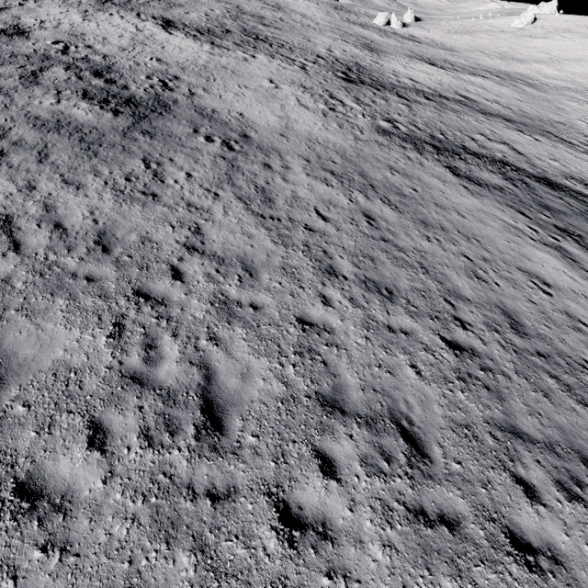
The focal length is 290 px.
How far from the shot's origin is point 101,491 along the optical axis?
4.66 metres

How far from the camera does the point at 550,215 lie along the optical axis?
49.2 feet

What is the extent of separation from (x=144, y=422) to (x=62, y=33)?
97.5ft

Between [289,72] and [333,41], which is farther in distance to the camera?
[333,41]

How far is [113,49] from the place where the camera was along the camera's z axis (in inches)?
820

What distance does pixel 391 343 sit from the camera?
7.68 meters

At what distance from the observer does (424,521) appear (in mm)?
5164

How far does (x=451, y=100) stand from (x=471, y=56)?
115 feet

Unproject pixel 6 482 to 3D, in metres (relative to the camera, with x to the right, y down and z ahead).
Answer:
(-4.42, 2.91, 4.53)

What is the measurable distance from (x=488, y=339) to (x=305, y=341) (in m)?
5.38

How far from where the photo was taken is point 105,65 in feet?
59.6

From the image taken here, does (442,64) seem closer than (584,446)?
No

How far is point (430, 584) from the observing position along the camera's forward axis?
461cm

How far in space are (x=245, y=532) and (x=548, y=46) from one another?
86860mm

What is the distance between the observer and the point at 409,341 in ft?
25.7

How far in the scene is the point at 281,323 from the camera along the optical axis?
7461mm

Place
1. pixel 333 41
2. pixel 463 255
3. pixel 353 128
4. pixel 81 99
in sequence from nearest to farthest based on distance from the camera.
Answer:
1. pixel 463 255
2. pixel 81 99
3. pixel 353 128
4. pixel 333 41

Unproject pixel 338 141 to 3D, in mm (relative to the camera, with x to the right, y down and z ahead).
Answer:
(2513, -8574, 16578)

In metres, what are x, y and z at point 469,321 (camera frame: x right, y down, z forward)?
(5.21, 0.81, 8.75)

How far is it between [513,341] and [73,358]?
11.1 m

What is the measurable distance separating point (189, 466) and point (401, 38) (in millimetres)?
76618

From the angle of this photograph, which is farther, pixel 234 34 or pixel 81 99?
pixel 234 34

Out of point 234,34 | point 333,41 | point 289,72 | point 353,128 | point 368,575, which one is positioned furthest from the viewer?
point 333,41
